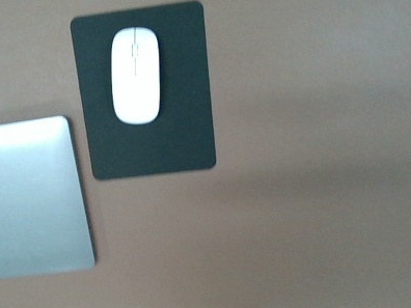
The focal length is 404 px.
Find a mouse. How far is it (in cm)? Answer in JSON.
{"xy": [137, 76], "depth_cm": 48.5}
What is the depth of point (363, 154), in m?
0.518
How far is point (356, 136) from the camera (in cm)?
51.3
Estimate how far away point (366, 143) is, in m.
0.514
